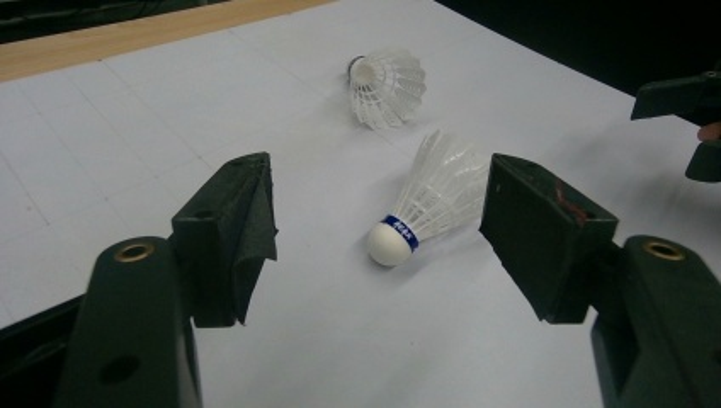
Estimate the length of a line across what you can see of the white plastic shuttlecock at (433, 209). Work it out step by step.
True span ≈ 7.6 cm
Endpoints: (402, 263), (471, 145)
Apparent span = √((471 - 402)² + (263 - 145)²) = 137 px
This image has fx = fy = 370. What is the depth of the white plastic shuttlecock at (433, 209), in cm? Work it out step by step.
Distance from the camera = focal length · true span / apparent span = 370 · 7.6 / 137 = 20.5 cm
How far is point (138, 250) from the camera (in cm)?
7.3
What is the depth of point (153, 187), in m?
0.227
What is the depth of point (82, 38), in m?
0.356
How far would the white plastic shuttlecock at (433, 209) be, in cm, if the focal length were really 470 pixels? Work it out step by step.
Distance from the camera = focal length · true span / apparent span = 470 · 7.6 / 137 = 26.1 cm
